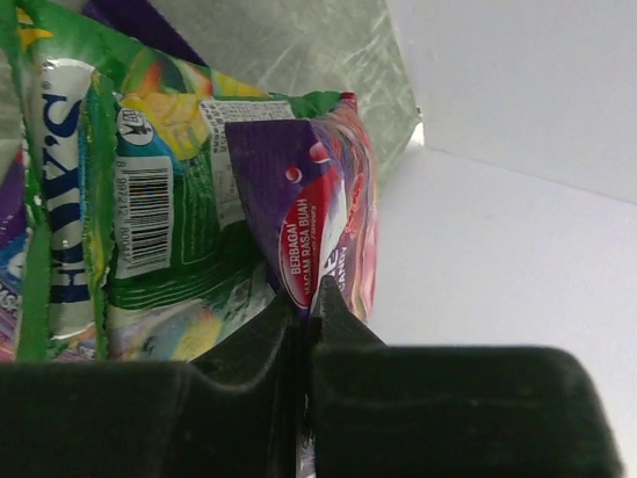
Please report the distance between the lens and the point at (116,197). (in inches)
Seen from the camera, the point at (116,197) lies at a depth of 5.3 in.
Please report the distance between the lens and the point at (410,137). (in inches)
Seen from the camera, the point at (410,137) lies at a depth of 20.4 in.
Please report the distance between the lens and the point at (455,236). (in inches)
Seen from the camera, the point at (455,236) lies at a depth of 20.3 in.
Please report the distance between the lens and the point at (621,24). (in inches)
Seen from the camera, the point at (621,24) lies at a depth of 11.6 in.
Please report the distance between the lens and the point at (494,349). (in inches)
Seen from the camera, the point at (494,349) lies at a depth of 1.4 in.
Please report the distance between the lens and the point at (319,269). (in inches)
Seen from the camera, the point at (319,269) lies at a depth of 4.7 in.
